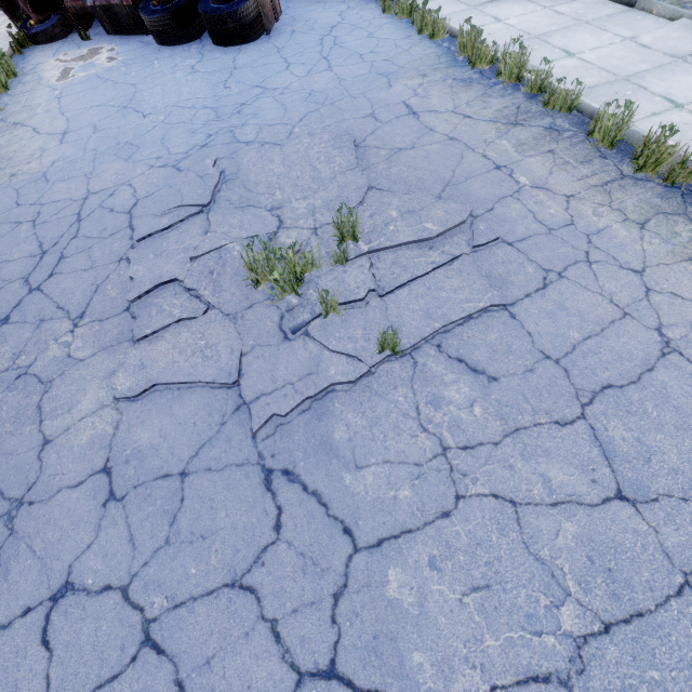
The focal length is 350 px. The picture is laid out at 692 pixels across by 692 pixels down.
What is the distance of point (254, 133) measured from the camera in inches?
204

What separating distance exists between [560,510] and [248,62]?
8.66 m

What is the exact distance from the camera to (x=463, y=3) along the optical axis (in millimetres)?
7238

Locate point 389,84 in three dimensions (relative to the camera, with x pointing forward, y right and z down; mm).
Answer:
(5574, 705, -4207)

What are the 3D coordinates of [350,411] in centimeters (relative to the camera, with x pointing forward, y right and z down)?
(265, 4, 50)

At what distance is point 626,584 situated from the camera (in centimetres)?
193

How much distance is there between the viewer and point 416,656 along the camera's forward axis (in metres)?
1.86

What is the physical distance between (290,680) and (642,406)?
2.82m

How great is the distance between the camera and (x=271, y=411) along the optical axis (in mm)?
2609

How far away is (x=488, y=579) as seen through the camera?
201 centimetres

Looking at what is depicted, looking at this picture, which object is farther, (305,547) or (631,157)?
(631,157)

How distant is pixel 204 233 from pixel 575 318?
3888 millimetres

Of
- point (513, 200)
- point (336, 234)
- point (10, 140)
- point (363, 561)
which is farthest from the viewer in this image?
point (10, 140)

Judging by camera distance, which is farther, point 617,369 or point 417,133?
point 417,133

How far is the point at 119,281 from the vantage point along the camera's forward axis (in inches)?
147

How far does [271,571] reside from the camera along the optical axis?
214cm

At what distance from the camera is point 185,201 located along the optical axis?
4.36 meters

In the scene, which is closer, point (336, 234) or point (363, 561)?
point (363, 561)

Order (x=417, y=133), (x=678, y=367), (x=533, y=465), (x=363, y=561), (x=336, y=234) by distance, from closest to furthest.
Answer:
(x=363, y=561)
(x=533, y=465)
(x=678, y=367)
(x=336, y=234)
(x=417, y=133)

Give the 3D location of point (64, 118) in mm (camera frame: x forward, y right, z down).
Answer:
(6246, -5085, -4109)

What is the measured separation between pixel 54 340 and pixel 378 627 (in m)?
3.73

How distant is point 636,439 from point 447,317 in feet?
5.05

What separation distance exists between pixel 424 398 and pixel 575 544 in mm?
1240
